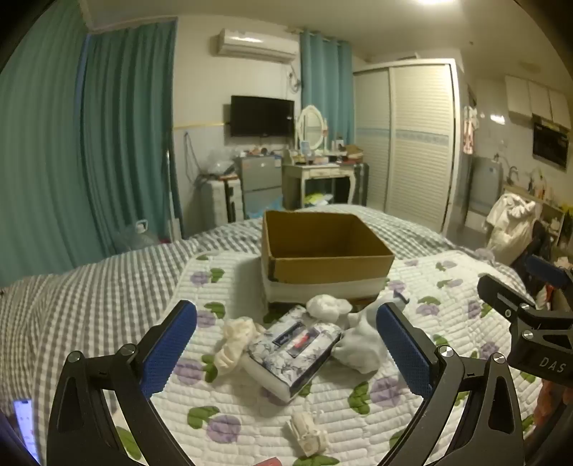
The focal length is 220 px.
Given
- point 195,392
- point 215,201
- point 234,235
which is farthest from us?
point 215,201

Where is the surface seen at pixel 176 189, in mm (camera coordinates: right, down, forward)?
(-1013, -483, 1845)

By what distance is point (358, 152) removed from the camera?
7.610 feet

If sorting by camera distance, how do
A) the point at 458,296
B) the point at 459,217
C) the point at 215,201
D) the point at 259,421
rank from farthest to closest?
the point at 459,217, the point at 215,201, the point at 458,296, the point at 259,421

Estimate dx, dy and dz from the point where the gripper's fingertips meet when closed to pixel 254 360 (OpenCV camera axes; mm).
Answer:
(-36, 107, 105)

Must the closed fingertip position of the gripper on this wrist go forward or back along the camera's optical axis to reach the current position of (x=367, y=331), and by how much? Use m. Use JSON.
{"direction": "forward", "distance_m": 0.119}

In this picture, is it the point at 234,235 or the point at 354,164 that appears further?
the point at 354,164

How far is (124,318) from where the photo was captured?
302 mm

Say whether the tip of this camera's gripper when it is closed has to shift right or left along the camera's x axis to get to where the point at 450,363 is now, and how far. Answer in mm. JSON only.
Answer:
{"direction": "right", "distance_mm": 59}

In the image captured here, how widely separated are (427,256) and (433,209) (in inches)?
76.07

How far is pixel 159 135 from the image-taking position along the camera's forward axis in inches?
64.54

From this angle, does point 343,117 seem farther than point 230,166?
Yes

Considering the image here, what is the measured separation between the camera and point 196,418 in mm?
193

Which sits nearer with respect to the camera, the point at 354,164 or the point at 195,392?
the point at 195,392

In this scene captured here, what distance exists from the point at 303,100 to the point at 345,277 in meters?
2.460

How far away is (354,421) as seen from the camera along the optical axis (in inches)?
7.36

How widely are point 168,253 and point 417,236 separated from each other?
700 millimetres

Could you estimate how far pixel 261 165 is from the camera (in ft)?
6.045

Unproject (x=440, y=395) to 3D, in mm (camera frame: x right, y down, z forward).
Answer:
(47, 47, 41)

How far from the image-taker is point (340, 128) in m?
2.490

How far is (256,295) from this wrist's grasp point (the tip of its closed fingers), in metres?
0.272

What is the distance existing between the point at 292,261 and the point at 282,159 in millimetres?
2122

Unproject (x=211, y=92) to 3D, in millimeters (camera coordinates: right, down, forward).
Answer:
(-696, -1414, 1668)

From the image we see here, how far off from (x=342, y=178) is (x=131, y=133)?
230.5 centimetres

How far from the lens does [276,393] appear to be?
217mm

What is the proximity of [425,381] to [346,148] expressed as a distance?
2.679 metres

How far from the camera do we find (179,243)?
0.537 meters
